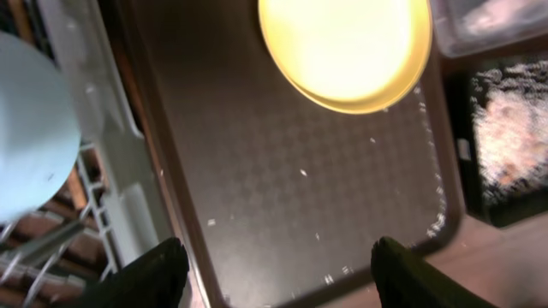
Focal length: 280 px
finger alignment to the yellow plate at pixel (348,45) ... right: 75mm, up: 47mm
TCP to the yellow plate along tool axis ... 235mm
